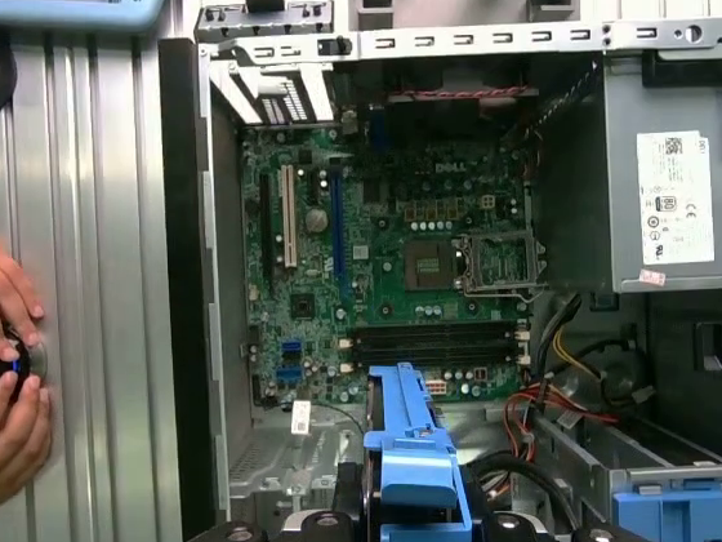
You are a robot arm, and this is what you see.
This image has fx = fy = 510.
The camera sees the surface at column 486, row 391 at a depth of seventeen inches.
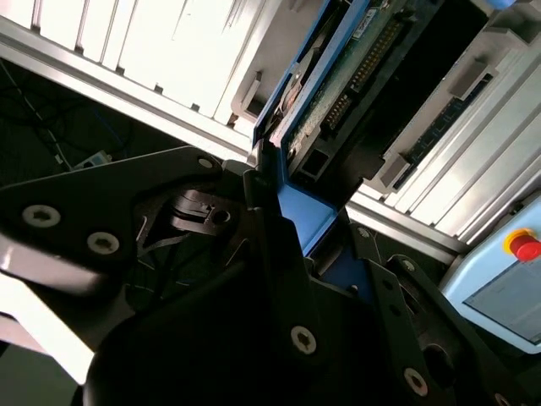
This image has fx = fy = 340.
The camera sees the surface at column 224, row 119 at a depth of fourteen inches.
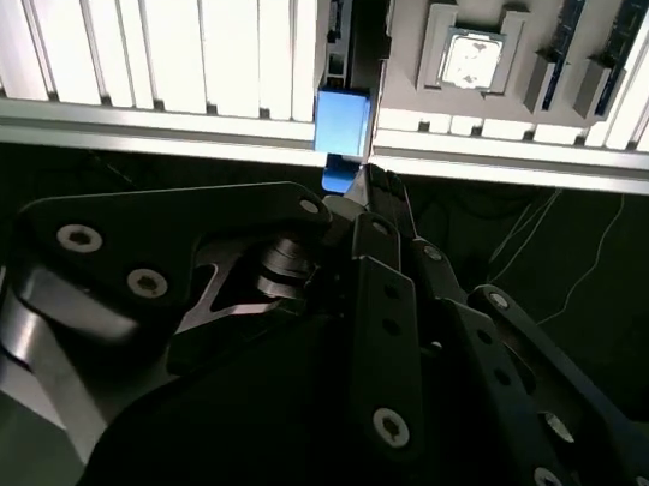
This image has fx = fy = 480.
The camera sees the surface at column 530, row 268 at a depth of fifty-eight inches.
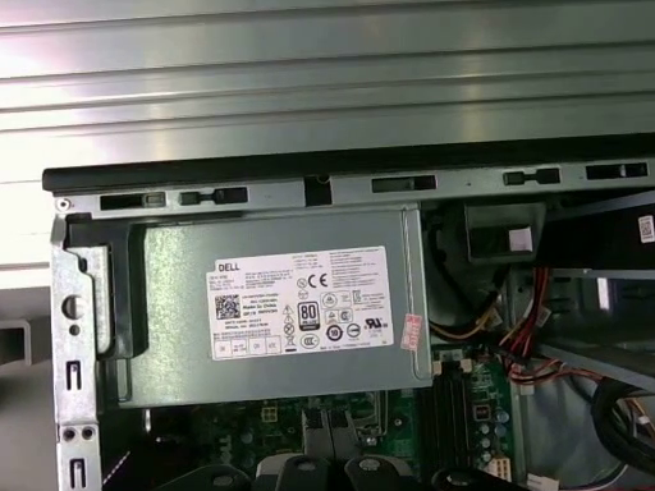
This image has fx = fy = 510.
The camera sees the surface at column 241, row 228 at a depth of eight inches.
